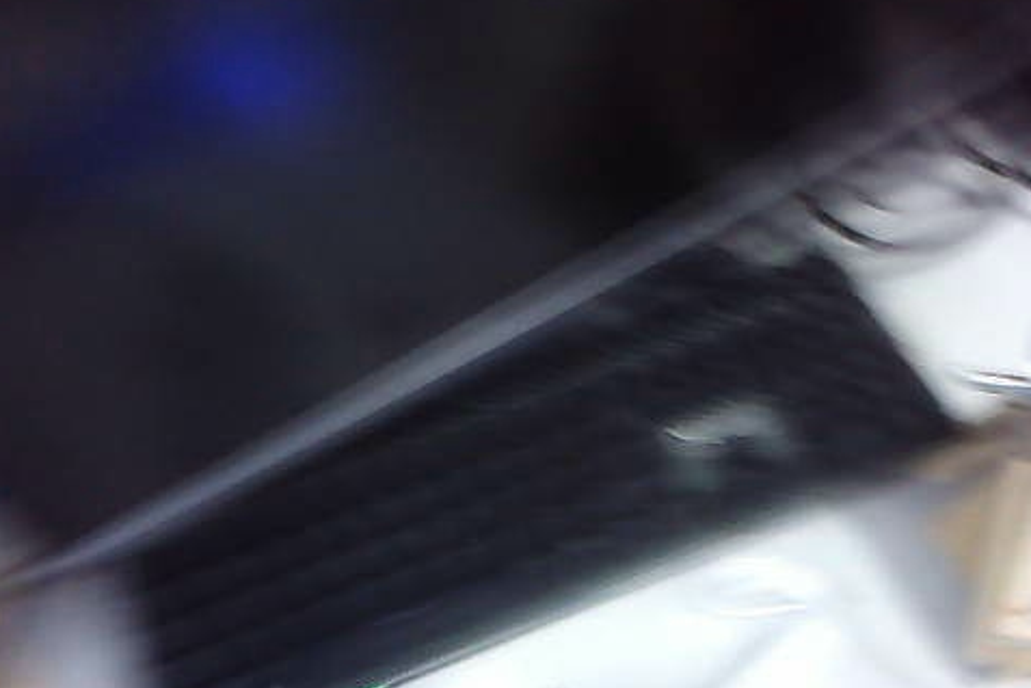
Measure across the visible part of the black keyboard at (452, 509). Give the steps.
Actual size ~ 40.9 cm
Edges: (151, 647), (871, 318)
Apparent size = sqrt((871 - 151)**2 + (647 - 318)**2) = 792 px
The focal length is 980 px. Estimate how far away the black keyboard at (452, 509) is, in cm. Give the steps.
Depth = focal length * actual size / apparent size = 980 * 40.9 / 792 = 50.6 cm
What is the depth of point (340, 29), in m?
0.298
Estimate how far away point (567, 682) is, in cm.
48.2
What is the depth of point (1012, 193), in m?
0.649
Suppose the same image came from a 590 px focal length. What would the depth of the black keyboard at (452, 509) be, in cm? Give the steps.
Depth = focal length * actual size / apparent size = 590 * 40.9 / 792 = 30.5 cm
